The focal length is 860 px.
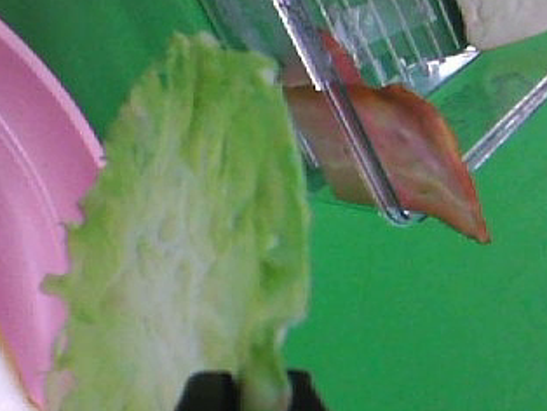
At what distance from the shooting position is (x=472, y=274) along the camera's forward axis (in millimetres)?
359

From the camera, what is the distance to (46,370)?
232 millimetres

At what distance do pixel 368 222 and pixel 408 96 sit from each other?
11.2 centimetres

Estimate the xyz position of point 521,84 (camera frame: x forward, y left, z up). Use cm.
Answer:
(31.1, -8.8, 4.3)

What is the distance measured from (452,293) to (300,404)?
0.839ft

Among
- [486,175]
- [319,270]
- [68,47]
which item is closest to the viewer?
[68,47]

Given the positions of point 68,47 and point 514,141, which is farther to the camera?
point 514,141

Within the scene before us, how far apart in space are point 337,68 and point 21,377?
121 millimetres

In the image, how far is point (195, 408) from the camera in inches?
4.08

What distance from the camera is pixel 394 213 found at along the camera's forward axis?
0.852 ft

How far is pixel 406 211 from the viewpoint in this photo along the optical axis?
25.9 centimetres

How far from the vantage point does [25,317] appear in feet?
0.758

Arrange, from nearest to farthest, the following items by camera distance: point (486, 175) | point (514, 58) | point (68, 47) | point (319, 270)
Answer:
point (68, 47) → point (319, 270) → point (514, 58) → point (486, 175)

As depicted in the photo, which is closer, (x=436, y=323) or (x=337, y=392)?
(x=337, y=392)

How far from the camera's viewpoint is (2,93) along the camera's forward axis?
8.50 inches

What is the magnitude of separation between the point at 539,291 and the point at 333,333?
0.120 metres

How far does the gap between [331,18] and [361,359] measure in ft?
0.412

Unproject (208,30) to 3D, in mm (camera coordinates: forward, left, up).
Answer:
(278, 21, 57)

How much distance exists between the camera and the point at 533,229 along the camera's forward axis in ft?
1.253

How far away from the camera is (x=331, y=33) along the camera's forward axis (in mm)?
306

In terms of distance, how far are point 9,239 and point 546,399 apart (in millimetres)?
263

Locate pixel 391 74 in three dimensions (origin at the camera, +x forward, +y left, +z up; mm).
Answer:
(325, -44, 49)

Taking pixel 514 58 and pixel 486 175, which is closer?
pixel 514 58
